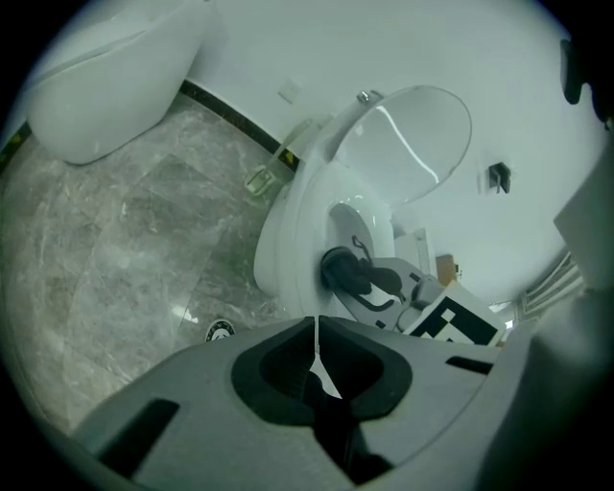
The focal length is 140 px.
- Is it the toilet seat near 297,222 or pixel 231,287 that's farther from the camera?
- That's pixel 231,287.
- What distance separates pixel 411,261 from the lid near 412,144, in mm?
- Approximately 685 millimetres.
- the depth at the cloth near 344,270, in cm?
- Its depth is about 17.6 centimetres.
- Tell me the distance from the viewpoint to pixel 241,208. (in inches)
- 22.7 inches from the camera.
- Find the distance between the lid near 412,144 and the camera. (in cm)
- 32.3 centimetres, roughly.
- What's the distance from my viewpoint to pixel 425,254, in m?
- Depth: 0.732 metres.
